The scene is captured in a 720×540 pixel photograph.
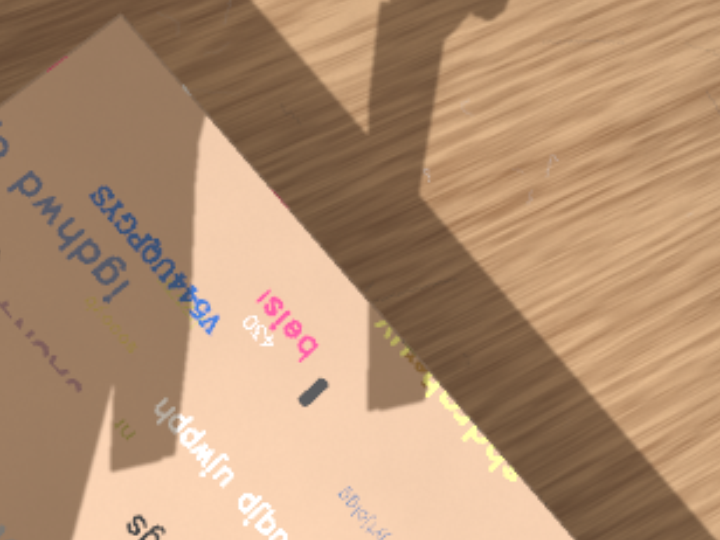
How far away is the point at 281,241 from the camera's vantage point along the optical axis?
188mm

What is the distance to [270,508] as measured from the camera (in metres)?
0.180

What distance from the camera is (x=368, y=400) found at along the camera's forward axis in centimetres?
18.8

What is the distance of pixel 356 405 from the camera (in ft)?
0.615

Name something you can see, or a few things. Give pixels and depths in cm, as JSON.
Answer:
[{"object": "box", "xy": [15, 433], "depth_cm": 16.9}]
